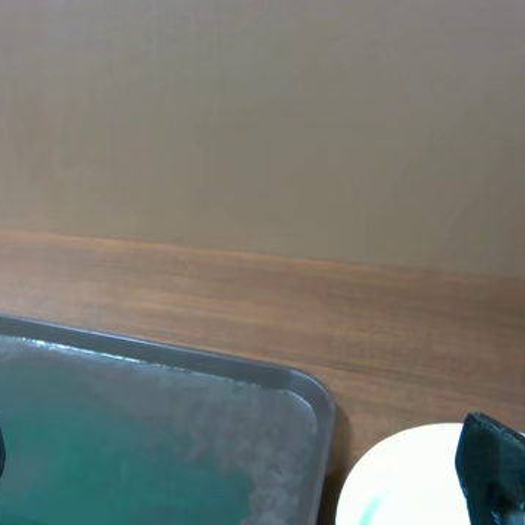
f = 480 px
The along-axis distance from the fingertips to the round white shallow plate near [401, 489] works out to 5.2in.
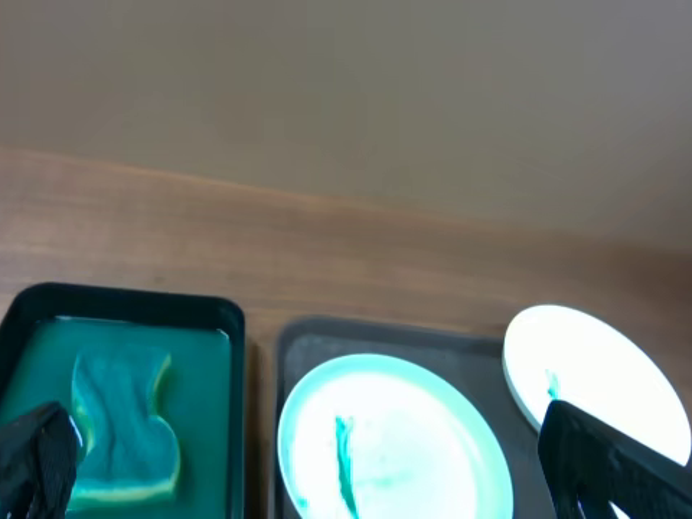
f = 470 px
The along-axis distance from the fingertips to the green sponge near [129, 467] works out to 5.4in.
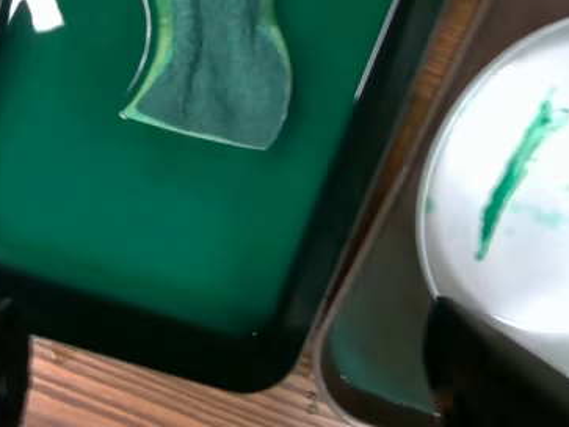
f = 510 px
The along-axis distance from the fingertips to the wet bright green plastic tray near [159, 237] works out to 5.3in.
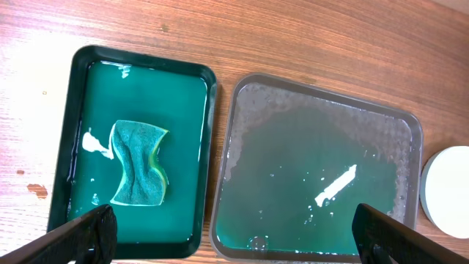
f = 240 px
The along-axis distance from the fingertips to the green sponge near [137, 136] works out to 8.3in.
